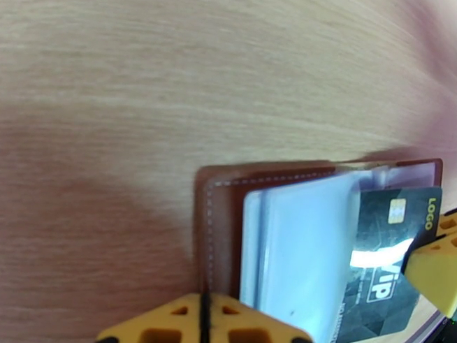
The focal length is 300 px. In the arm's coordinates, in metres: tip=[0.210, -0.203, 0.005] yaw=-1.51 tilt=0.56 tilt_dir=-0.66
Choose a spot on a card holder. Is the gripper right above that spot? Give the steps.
Card holder: pixel (223, 186)
Going straight down, the gripper lands at: (203, 298)
Error right in the image: about 0.006 m
Error up in the image: about 0.039 m
Image right, in the arm's axes = (cos(yaw), sin(yaw)) = (cos(-1.51), sin(-1.51)) = (0.061, -0.998)
Image up, in the arm's axes = (-sin(yaw), cos(yaw)) = (0.998, 0.061)
Move = error right * image right + error up * image up = 0.006 * (0.061, -0.998) + 0.039 * (0.998, 0.061) = (0.039, -0.004) m
Goal = tip + move = (0.210, -0.203) + (0.039, -0.004) = (0.249, -0.207) m
Distance to move = sqrt(0.039^2 + (-0.004)^2) = 0.039 m
Lined up (within 0.02 m)? 0.039 >= 0.02, so no
